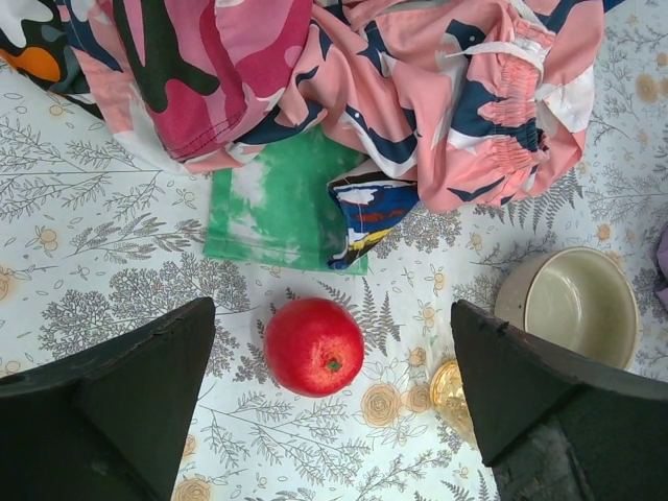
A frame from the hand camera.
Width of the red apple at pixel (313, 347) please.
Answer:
7.7 centimeters
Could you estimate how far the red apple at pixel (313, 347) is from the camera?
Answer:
30.0 centimeters
